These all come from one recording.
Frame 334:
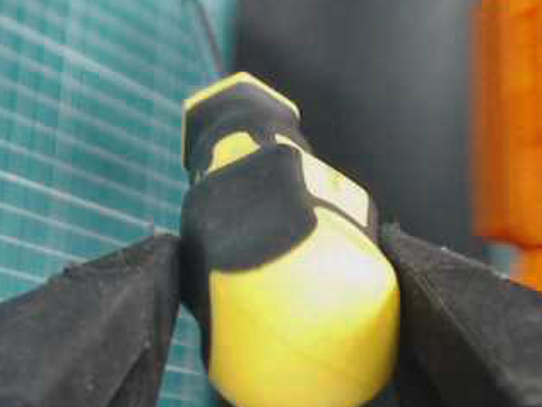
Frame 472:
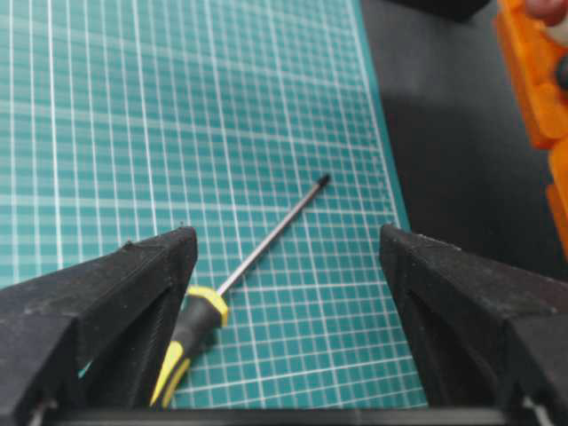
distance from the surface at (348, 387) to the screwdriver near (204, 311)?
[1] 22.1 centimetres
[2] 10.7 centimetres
2
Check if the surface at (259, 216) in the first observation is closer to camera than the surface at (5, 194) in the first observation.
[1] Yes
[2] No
1
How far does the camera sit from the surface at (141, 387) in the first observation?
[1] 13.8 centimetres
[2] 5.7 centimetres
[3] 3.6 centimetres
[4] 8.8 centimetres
1
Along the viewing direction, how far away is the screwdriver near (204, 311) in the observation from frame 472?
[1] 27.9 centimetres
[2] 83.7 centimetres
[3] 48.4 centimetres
1
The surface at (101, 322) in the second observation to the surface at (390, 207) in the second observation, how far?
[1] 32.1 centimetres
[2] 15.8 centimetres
1
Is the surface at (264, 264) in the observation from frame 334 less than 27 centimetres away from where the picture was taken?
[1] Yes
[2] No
1
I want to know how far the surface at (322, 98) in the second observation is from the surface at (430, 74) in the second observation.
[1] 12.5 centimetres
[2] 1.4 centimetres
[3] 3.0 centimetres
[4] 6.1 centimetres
1
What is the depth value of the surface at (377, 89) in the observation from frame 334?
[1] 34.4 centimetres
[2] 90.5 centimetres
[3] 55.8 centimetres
3
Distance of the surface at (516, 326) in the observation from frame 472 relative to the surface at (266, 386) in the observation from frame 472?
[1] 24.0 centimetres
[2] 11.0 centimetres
1
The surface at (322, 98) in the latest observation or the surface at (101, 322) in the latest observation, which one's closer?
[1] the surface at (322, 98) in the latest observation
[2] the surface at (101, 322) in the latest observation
2
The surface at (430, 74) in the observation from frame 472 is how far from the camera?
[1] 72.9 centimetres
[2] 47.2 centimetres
2
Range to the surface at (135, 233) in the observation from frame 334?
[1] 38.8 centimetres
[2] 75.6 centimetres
1
